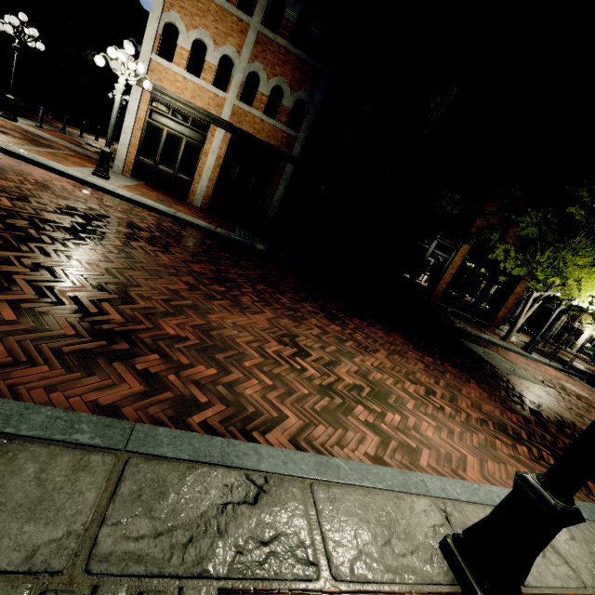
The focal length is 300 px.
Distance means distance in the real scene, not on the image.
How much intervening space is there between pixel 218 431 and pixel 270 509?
0.78 m

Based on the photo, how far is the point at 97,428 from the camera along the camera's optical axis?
189 cm

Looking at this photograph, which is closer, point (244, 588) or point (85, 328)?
point (244, 588)

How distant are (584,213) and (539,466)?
454 inches

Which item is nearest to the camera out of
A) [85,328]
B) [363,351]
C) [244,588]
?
[244,588]

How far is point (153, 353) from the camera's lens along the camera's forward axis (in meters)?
3.01

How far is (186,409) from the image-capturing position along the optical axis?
254 cm

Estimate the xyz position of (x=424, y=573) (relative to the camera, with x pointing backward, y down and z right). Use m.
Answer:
(-1.95, 1.81, 0.83)

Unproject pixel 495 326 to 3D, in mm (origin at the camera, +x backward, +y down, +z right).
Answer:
(-18625, 1833, 12426)

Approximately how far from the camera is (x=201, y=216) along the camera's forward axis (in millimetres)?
10570

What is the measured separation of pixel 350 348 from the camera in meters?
5.43

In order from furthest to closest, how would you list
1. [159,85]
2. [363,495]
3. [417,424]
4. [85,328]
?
[159,85] → [417,424] → [85,328] → [363,495]

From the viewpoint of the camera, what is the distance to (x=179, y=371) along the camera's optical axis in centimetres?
294

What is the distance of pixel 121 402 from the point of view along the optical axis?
2334 millimetres

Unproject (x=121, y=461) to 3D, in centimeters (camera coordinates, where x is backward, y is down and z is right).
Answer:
(-178, 98, -106)

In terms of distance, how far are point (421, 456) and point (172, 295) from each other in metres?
3.85

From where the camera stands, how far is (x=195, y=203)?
12.2 m

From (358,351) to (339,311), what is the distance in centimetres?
201

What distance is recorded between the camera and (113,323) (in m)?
3.17

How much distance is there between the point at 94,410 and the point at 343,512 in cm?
194

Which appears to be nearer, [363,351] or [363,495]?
[363,495]

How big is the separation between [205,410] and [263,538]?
3.79ft

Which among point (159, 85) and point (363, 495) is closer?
point (363, 495)
